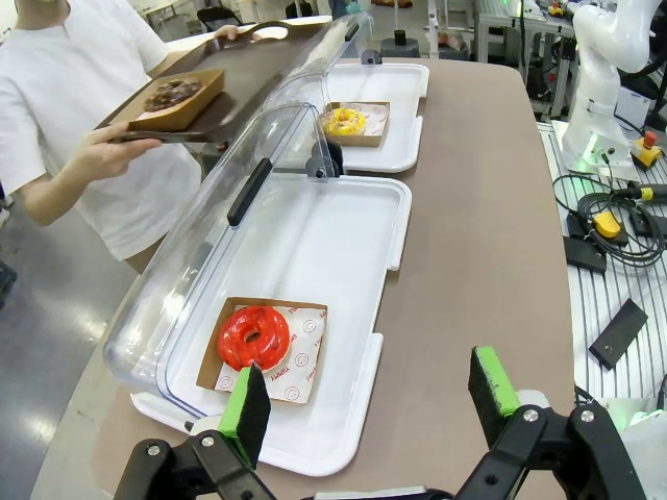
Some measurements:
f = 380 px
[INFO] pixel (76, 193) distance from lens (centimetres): 46.7
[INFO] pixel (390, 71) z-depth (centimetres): 90.0
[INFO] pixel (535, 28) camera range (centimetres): 166.6
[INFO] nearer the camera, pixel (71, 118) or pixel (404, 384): pixel (404, 384)
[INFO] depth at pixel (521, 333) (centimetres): 43.6
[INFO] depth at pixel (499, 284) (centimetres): 48.7
